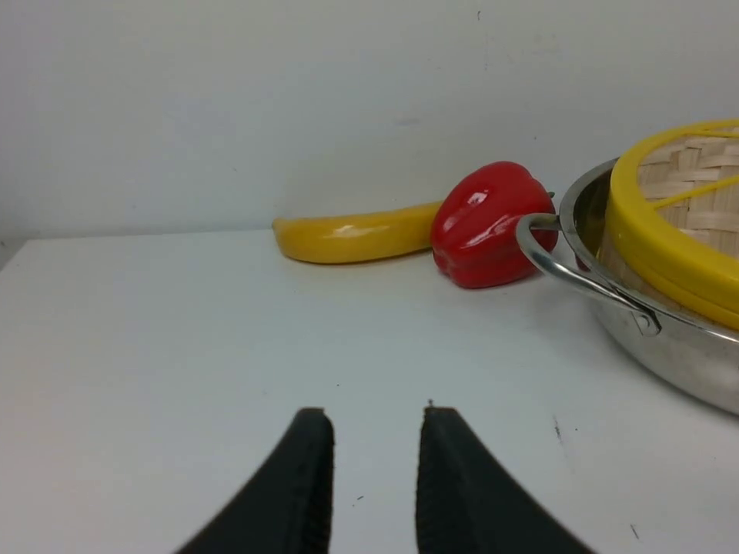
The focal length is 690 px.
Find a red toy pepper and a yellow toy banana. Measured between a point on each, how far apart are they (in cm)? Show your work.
Red toy pepper: pixel (498, 195), depth ≈ 48.0 cm
Yellow toy banana: pixel (361, 237), depth ≈ 52.5 cm
Offset in the image plane ≈ 9.8 cm
Depth offset = 52.5 - 48.0 = 4.5 cm
Straight-line distance = √(offset in the image plane² + depth offset²) = √(9.8² + 4.5²) = 10.8 cm
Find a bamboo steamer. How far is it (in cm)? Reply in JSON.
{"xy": [727, 239], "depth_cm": 35.6}
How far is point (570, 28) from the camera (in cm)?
50.9
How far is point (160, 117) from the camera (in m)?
0.548
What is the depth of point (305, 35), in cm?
51.3
